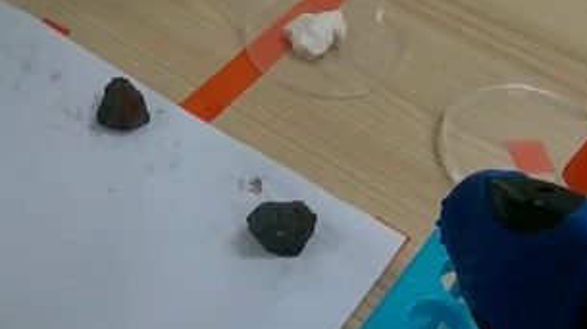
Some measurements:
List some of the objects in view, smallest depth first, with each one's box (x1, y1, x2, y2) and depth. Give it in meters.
dark rock: [246, 200, 318, 256]; 0.333 m
dark rock: [96, 77, 150, 131]; 0.375 m
white cotton piece: [285, 10, 348, 60]; 0.416 m

